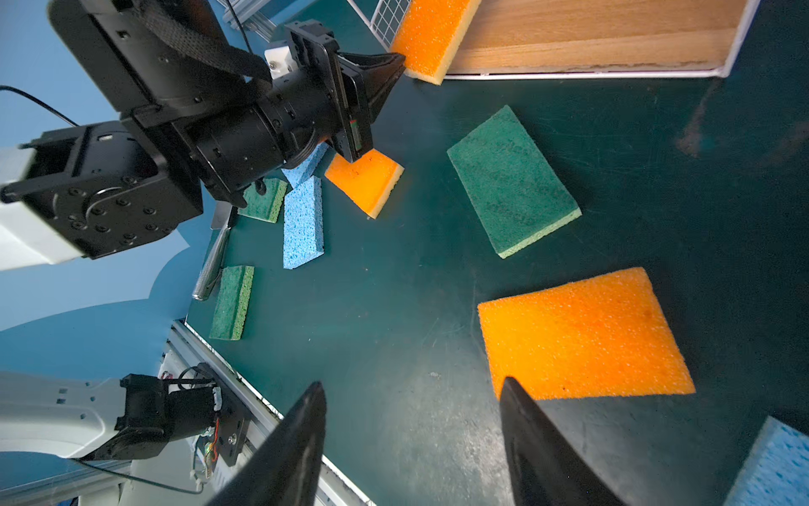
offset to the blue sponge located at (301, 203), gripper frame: 16.5cm left; 6.5cm down; 35.7cm forward
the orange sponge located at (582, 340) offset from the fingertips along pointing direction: 8.2cm
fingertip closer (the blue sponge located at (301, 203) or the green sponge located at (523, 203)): the green sponge
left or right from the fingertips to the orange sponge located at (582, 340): right
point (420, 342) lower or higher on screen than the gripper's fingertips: higher
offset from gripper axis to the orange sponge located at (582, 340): 12.0cm right; 5.7cm down
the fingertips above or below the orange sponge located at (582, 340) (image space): below
